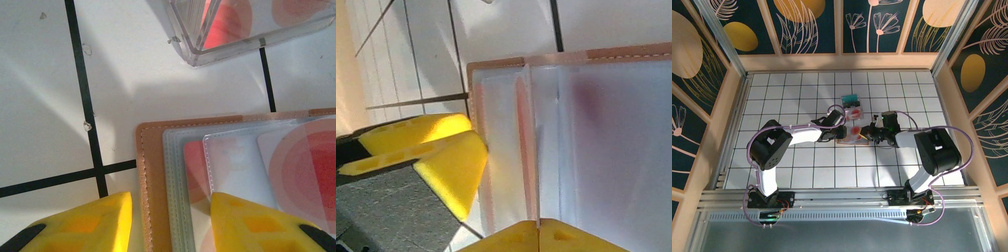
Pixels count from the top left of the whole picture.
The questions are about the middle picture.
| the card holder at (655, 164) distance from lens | 3.4 in |
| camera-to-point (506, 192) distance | 6.6 in |
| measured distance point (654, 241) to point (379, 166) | 4.3 in |
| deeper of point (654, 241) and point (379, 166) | Point (379, 166) |
